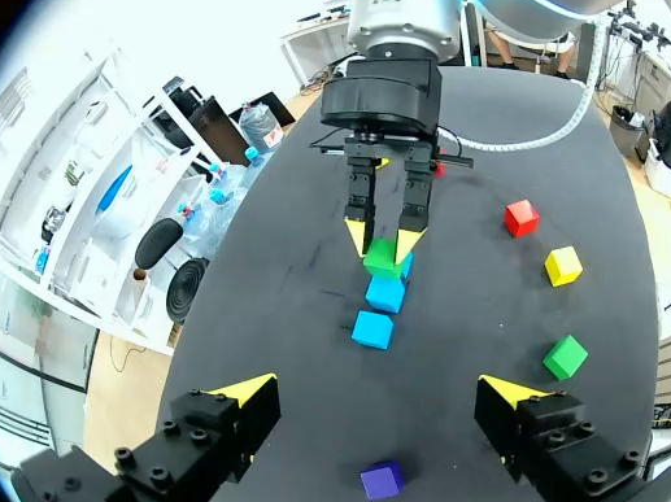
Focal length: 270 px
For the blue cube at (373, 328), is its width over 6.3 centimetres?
No.
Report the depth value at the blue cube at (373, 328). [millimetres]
About 266 millimetres.
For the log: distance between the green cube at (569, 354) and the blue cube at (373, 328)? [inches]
About 7.7 inches.
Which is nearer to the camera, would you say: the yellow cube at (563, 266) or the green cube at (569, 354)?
The green cube.
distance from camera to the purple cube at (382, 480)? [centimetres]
About 19.8 centimetres.
